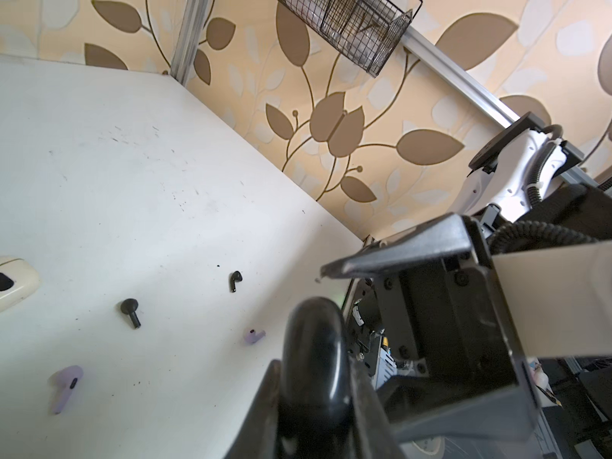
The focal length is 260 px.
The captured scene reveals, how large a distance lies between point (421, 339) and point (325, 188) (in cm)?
63.3

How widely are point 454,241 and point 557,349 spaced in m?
0.062

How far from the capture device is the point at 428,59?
539mm

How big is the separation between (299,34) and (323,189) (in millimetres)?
374

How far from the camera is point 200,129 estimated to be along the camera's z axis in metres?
0.633

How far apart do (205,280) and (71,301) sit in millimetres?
137

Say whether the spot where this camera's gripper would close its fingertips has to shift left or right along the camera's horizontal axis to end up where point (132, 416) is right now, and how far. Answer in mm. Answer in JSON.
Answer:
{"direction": "left", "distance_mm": 159}

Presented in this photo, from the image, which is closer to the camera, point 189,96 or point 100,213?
point 100,213

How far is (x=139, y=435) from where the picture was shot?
23.2cm

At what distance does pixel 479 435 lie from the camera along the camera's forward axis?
9.8cm

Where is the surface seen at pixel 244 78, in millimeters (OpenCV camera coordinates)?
(-174, -401, 738)

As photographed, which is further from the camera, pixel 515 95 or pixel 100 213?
pixel 515 95

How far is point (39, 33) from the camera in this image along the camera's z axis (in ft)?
1.620

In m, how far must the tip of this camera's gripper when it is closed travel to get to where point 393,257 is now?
0.056

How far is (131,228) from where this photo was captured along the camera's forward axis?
36.3 cm

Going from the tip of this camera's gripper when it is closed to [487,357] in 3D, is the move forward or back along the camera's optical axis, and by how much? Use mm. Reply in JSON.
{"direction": "forward", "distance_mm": 29}

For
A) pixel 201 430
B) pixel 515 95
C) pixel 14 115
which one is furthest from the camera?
pixel 515 95

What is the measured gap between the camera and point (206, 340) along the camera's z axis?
315 mm

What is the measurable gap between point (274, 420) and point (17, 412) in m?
0.273

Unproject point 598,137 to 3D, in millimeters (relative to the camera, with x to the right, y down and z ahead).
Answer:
(599, -176, 498)

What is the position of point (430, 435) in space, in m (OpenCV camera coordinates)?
(0.046, 0.071, 0.093)

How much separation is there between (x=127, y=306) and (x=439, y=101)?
682 millimetres

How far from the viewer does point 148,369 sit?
267 mm

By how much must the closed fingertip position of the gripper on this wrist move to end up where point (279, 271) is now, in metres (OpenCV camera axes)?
(-0.049, 0.019, 0.363)

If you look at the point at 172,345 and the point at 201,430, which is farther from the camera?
the point at 172,345

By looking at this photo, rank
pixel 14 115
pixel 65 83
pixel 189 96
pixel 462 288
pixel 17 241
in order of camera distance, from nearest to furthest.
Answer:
pixel 462 288
pixel 17 241
pixel 14 115
pixel 65 83
pixel 189 96

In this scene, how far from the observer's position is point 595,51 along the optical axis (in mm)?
460
